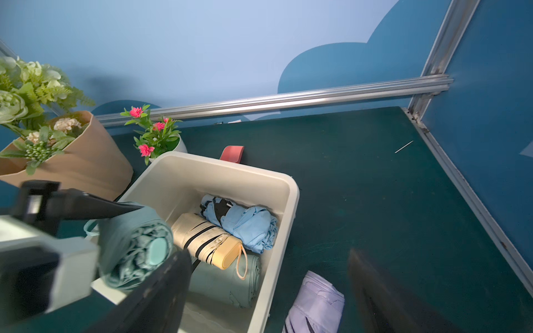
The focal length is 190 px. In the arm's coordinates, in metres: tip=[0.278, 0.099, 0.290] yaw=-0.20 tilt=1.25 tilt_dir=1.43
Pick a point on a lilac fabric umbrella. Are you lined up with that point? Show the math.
Lilac fabric umbrella: at (315, 312)
Going straight down, the gripper lands at: (299, 326)
Offset right in the picture ~ 0.024 m
Offset up in the picture ~ 0.013 m
Picture right, in the arm's axes = (cos(yaw), sin(yaw)) = (cos(-0.20), sin(-0.20)) = (0.980, -0.199)
Picture up, in the arm's axes = (-sin(yaw), cos(yaw)) = (0.199, 0.980)
Move = offset right * picture right + offset up * picture up = 0.024 * (0.980, -0.199) + 0.013 * (0.199, 0.980) = (0.026, 0.008) m
Goal = tip + move = (0.278, 0.099) + (0.026, 0.008) = (0.304, 0.107) m
Length of the move = sqrt(0.026**2 + 0.008**2) = 0.027 m
Lined up (within 0.02 m)? 0.027 >= 0.02, so no
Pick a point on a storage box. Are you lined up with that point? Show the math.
Storage box: at (182, 176)
Going straight down, the gripper lands at: (299, 326)
Offset right in the picture ~ -0.223 m
Offset up in the picture ~ 0.229 m
Picture right, in the arm's axes = (cos(yaw), sin(yaw)) = (cos(-0.20), sin(-0.20)) = (0.980, -0.199)
Picture up, in the arm's axes = (-sin(yaw), cos(yaw)) = (0.199, 0.980)
Move = offset right * picture right + offset up * picture up = -0.223 * (0.980, -0.199) + 0.229 * (0.199, 0.980) = (-0.173, 0.269) m
Goal = tip + move = (0.278, 0.099) + (-0.173, 0.269) = (0.105, 0.368) m
Length of the move = sqrt((-0.173)**2 + 0.269**2) = 0.320 m
Lined up (within 0.02 m)? 0.320 >= 0.02, so no
